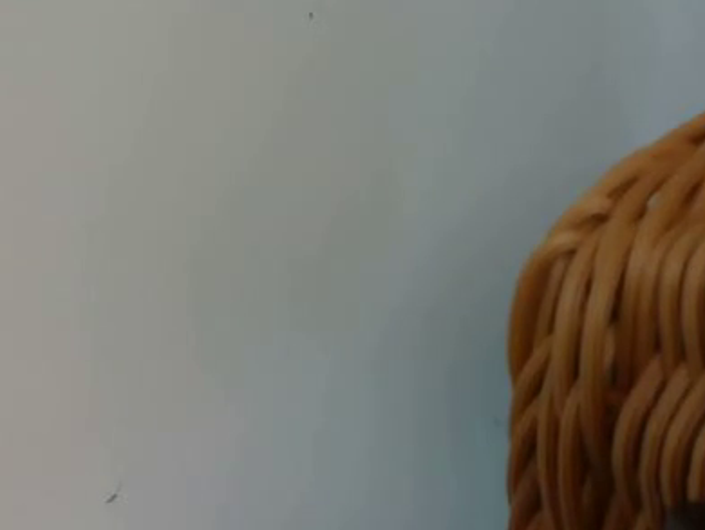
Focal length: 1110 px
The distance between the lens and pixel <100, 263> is 0.253 metres.
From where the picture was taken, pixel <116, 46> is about 0.246 metres away.
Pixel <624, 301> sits 0.126 metres from the camera.
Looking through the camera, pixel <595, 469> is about 0.129 metres away.
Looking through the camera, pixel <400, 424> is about 0.339 metres away.
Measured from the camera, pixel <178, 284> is 0.269 metres away.
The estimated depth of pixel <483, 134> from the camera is 0.343 metres.
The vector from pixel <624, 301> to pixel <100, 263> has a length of 0.154 metres.
